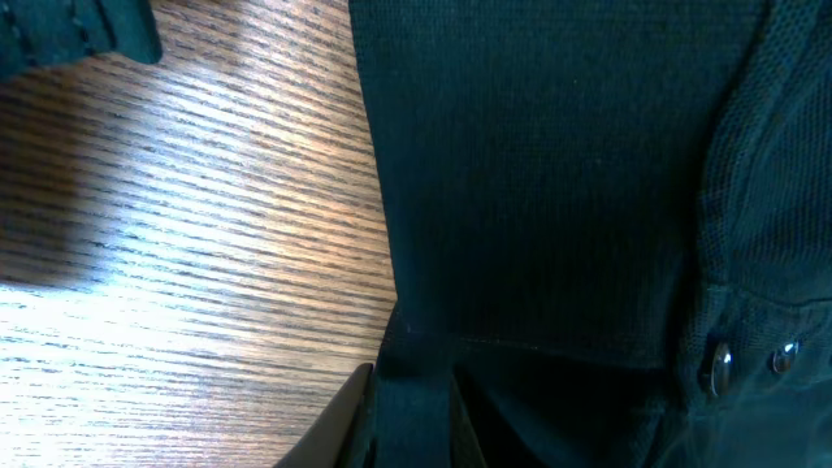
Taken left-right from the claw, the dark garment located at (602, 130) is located 1.3 inches right.
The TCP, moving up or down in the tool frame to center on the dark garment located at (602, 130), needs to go 2.2 inches up.
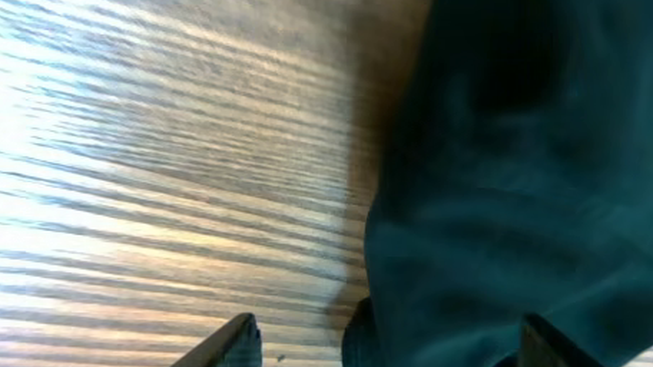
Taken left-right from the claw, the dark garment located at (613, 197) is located 2.9 inches right.
